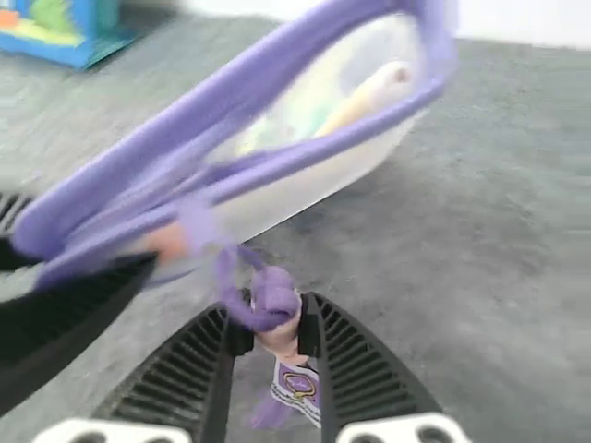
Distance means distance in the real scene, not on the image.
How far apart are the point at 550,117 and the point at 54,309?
13.86 inches

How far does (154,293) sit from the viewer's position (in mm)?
269

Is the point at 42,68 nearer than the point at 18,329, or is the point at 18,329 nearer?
the point at 18,329

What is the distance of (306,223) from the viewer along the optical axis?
0.290 meters

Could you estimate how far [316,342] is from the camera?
0.113 meters

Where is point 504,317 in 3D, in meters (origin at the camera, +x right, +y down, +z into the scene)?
(0.110, 0.052, 0.231)

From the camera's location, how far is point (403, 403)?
3.13 inches

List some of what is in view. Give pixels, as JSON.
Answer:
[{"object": "small tag", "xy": [297, 382]}, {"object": "stationery", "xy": [369, 92]}]

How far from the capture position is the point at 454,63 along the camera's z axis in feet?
1.269

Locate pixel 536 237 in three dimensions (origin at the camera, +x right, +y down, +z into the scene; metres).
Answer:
(0.144, 0.010, 0.260)

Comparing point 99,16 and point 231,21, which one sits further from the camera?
point 231,21

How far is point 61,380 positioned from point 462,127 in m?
0.326

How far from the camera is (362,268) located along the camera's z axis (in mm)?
262

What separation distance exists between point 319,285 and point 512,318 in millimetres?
109

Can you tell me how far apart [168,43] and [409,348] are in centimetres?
42.7

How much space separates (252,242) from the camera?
0.933 ft

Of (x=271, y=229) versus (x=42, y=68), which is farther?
(x=42, y=68)

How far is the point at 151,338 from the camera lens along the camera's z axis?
0.250 metres
